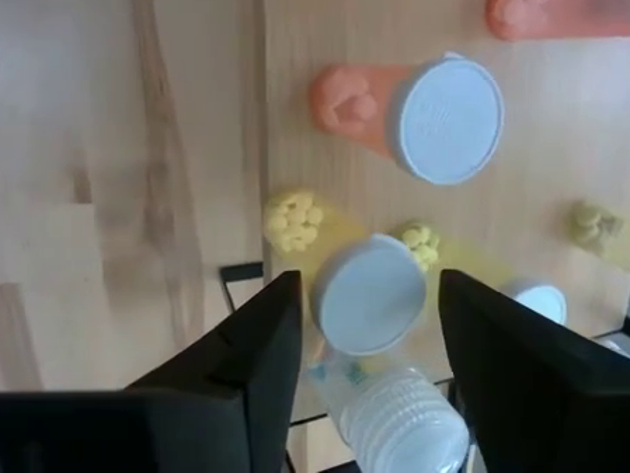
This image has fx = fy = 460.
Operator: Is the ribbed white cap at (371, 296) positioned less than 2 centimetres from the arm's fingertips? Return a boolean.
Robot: True
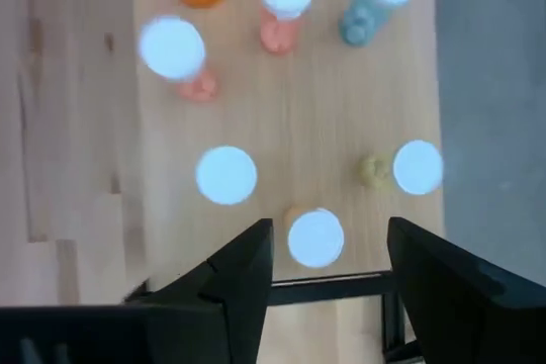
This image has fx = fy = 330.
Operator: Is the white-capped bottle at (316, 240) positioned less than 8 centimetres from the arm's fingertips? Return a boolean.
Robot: True
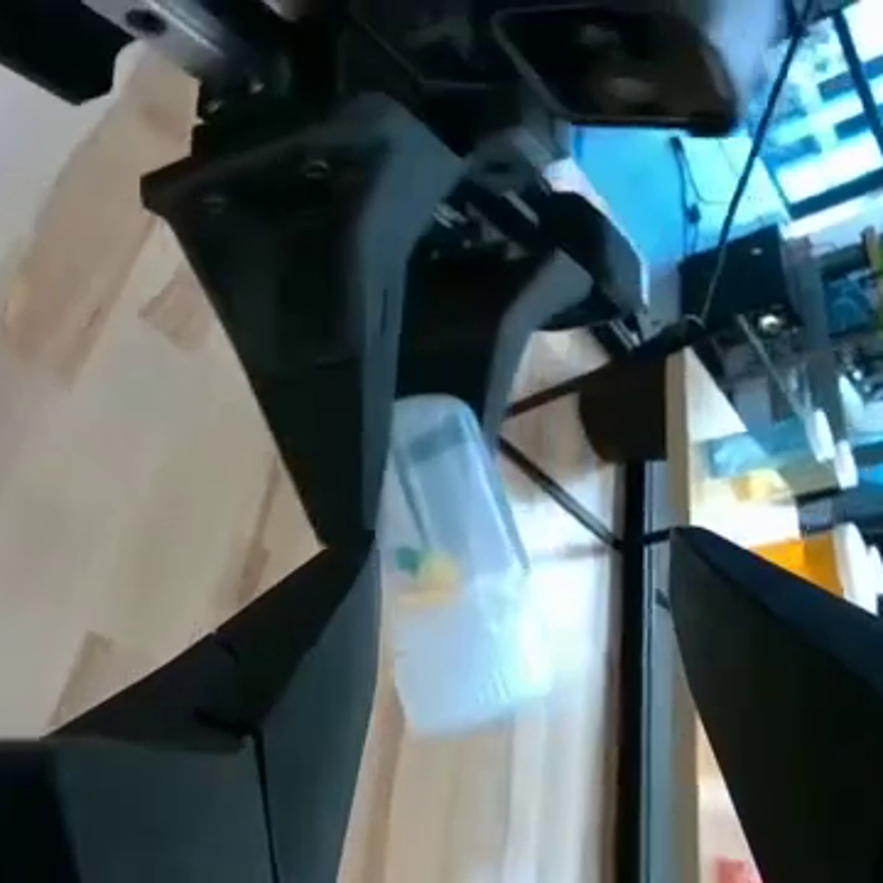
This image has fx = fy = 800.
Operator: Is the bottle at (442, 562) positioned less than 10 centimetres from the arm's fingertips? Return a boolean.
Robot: True
